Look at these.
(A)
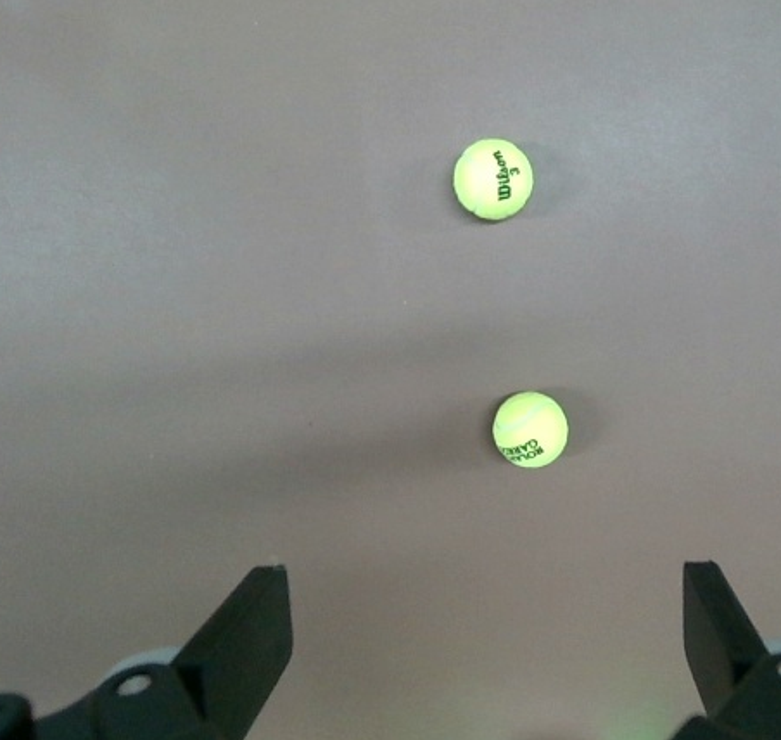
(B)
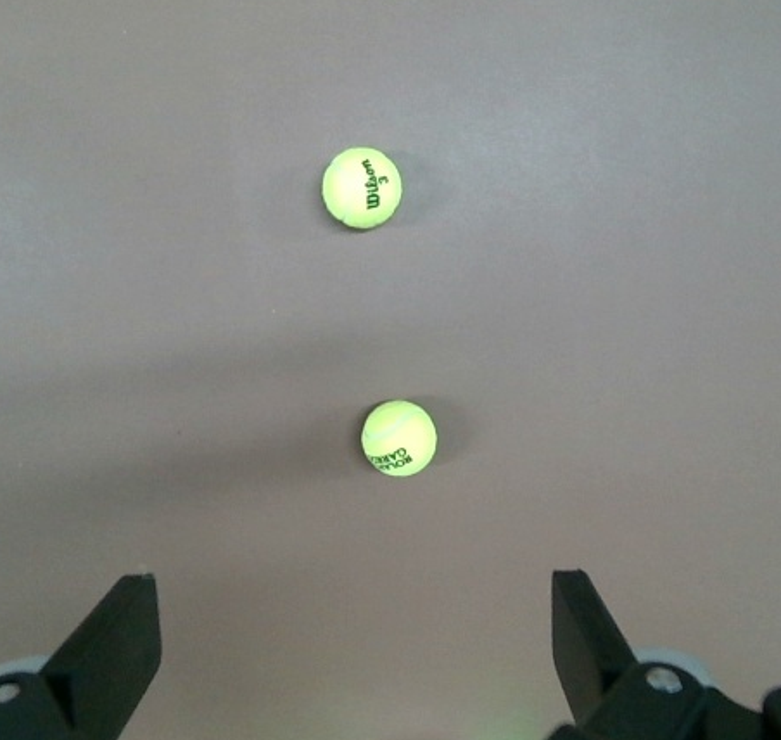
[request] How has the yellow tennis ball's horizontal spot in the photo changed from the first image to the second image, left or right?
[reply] left
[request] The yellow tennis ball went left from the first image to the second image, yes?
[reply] yes
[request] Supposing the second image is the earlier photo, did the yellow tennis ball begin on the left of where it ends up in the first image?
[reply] yes
